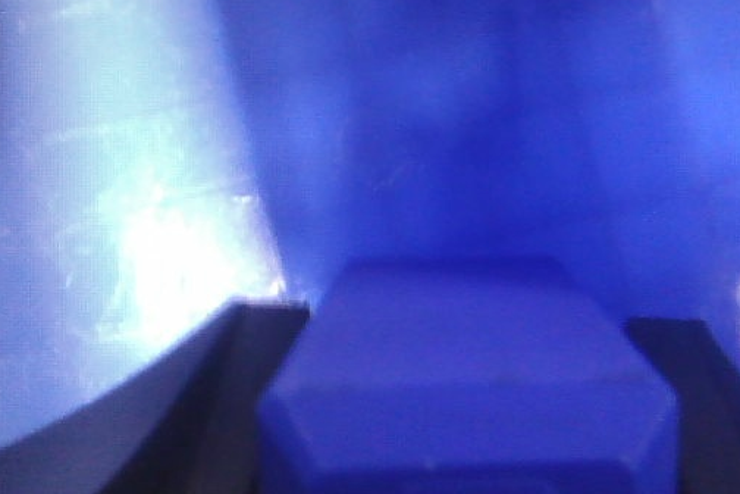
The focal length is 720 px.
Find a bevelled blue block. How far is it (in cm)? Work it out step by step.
Location: (441, 382)
Endpoints: (260, 424), (676, 424)
Span in pixels = 676 − 260 = 416 px
Physical span ≈ 4.2 cm
Distance = focal length × physical span / span in pixels = 720 × 4.2 / 416 = 7.3 cm
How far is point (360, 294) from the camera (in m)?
0.11
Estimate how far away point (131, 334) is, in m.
0.21
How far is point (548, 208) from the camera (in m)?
0.21
